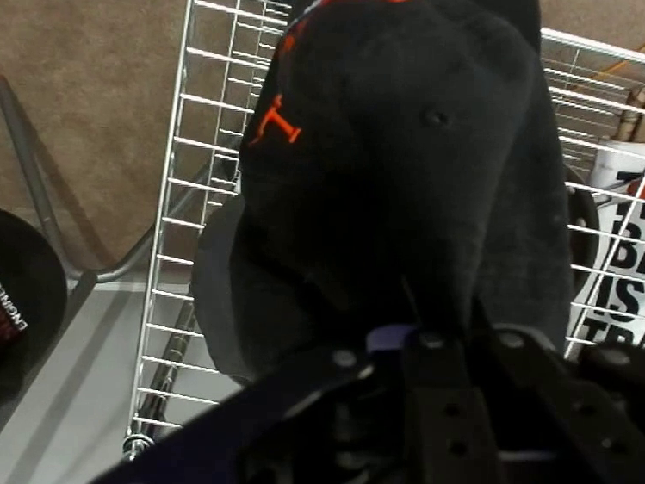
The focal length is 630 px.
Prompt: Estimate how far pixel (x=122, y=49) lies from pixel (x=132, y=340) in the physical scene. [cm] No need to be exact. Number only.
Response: 61

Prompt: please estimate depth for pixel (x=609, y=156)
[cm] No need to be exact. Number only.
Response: 74

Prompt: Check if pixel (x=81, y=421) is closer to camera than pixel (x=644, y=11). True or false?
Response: true

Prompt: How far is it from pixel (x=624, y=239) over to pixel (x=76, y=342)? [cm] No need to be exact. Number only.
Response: 99

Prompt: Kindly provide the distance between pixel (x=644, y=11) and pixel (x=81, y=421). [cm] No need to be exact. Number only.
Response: 141

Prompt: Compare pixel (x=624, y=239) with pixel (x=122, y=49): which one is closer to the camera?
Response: pixel (x=624, y=239)

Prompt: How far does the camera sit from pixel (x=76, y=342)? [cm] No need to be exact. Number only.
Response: 124

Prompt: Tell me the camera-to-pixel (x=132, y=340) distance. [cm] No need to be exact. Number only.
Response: 124

